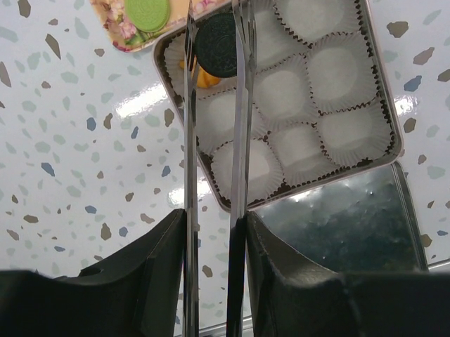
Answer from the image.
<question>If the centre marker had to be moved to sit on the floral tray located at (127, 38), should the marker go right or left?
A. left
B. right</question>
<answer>A.</answer>
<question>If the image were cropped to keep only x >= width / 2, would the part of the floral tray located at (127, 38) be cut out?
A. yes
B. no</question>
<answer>A.</answer>
